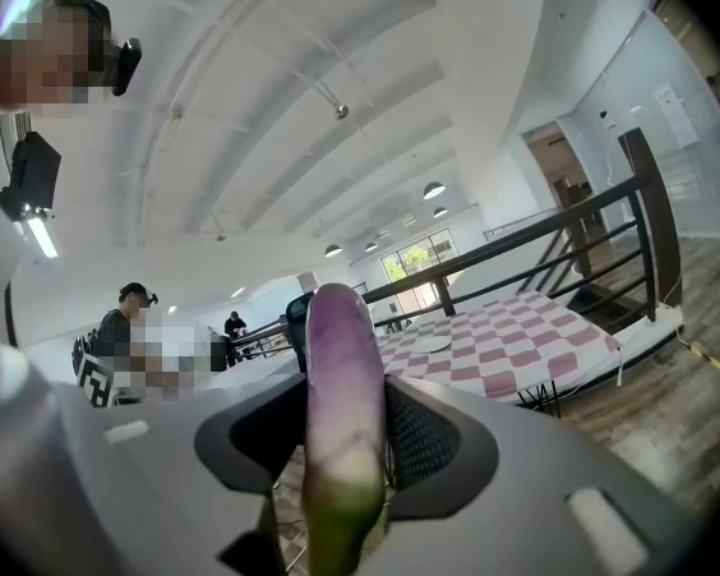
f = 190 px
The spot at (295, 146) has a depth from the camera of 9.7 ft.
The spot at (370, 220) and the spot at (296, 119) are 15.0 ft apart.
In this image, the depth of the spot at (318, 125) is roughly 8.9 ft.
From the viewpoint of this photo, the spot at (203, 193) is 9.1 ft away.
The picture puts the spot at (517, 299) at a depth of 2.6 ft.
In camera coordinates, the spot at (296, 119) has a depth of 7.9 ft.
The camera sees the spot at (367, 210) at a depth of 21.0 ft.
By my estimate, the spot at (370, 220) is 22.2 ft from the camera.
